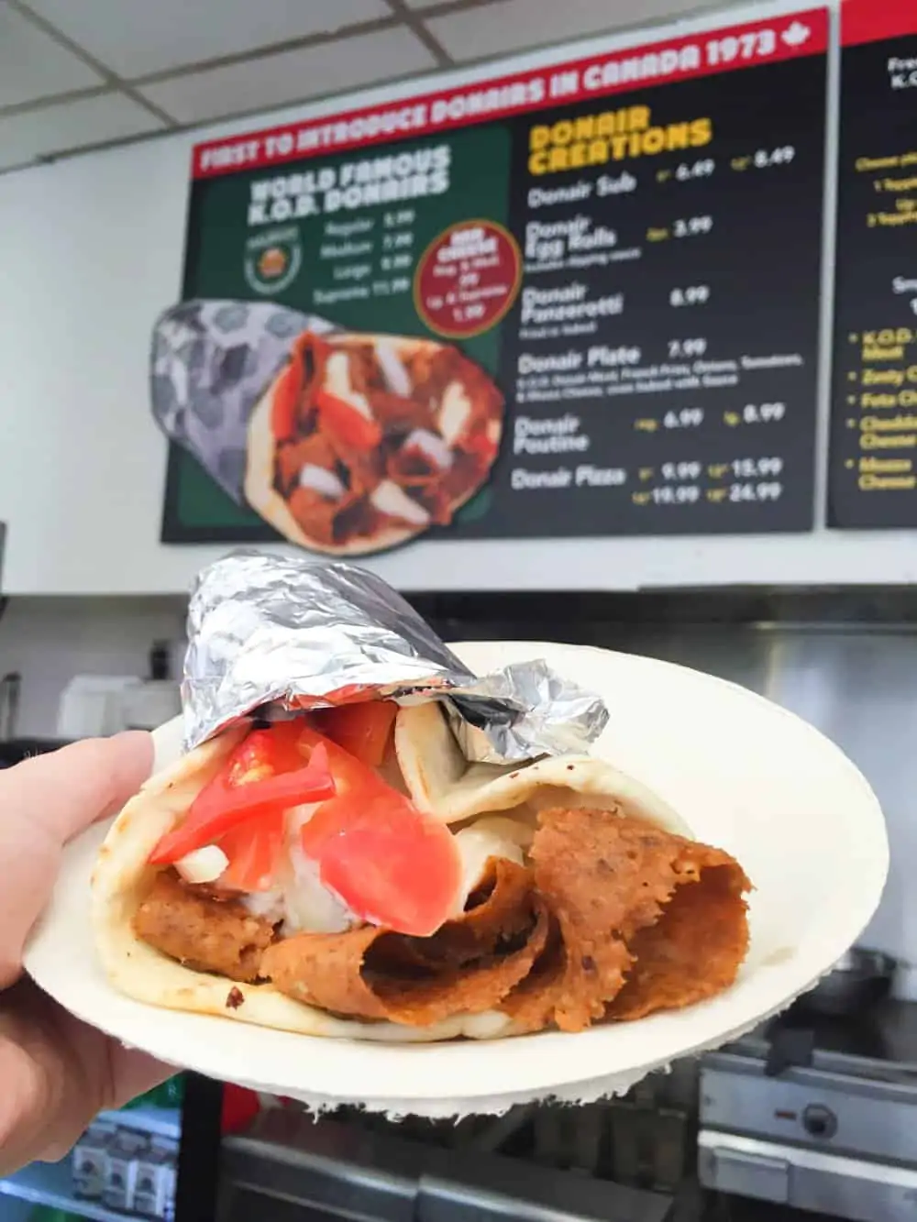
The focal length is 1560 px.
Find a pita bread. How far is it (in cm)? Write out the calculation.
Position in the image: (425, 787)
Edge pixels: (97, 943), (635, 782)
Size in the image = sqrt((635 - 97)**2 + (943 - 782)**2) = 562 px
Actual size ~ 14.2 cm
Depth = focal length * actual size / size in the image = 1560 * 14.2 / 562 = 39.4 cm
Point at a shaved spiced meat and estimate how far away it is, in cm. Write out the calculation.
Position in the image: (506, 936)
Edge pixels: (139, 936), (746, 917)
Size in the image = sqrt((746 - 139)**2 + (936 - 917)**2) = 607 px
Actual size ~ 14.2 cm
Depth = focal length * actual size / size in the image = 1560 * 14.2 / 607 = 36.5 cm
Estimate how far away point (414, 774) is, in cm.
41.0
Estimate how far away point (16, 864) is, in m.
0.41
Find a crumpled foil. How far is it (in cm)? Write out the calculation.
Position in the image: (359, 657)
Edge pixels: (190, 617), (604, 723)
Size in the image = sqrt((604 - 190)**2 + (723 - 617)**2) = 427 px
Actual size ~ 11.7 cm
Depth = focal length * actual size / size in the image = 1560 * 11.7 / 427 = 42.7 cm
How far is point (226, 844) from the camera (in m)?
0.41
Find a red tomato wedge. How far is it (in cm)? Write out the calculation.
Position in the image: (381, 851)
Edge pixels: (303, 733), (438, 927)
Size in the image = sqrt((438 - 303)**2 + (927 - 733)**2) = 236 px
Actual size ~ 5.8 cm
Depth = focal length * actual size / size in the image = 1560 * 5.8 / 236 = 38.3 cm
